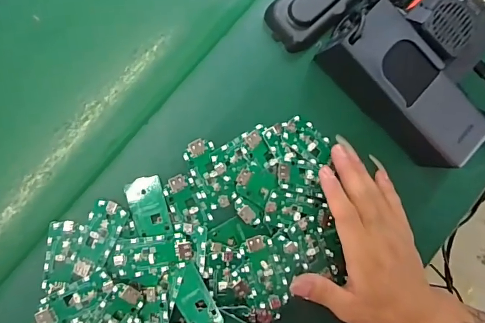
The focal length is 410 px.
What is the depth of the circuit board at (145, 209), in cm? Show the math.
Edge pixels: (140, 177), (156, 235)
Real span ≈ 5.3 cm
Span in the image = √((156 − 140)² + (235 − 177)²) = 60 px
Distance from the camera = focal length × real span ÷ span in the image = 410 × 5.3 ÷ 60 = 36.2 cm
